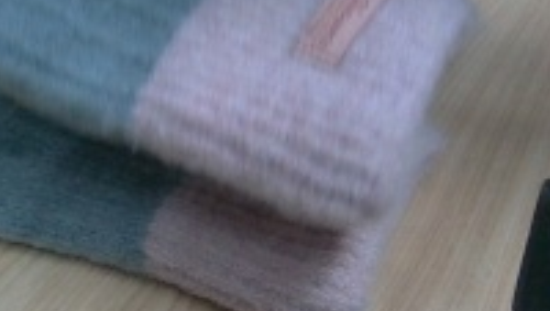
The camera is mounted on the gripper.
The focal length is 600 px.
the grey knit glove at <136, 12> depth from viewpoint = 0.127 metres.
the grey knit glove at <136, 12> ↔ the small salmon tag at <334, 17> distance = 0.044 metres.
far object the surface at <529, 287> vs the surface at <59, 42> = The surface at <59, 42>.
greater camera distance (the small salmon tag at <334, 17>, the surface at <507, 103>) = The surface at <507, 103>.
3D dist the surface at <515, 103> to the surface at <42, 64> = 0.164 metres.
